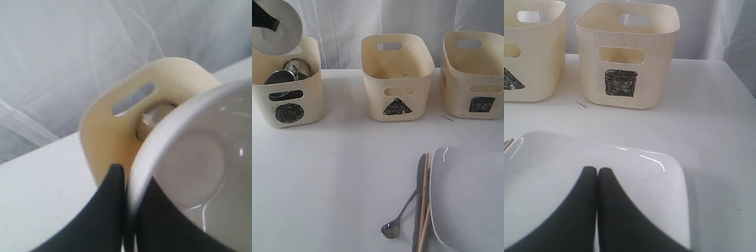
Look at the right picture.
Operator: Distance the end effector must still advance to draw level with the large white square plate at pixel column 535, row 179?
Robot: The large white square plate at pixel column 535, row 179: 8.5 in.
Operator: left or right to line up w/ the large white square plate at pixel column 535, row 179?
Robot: Left, I think.
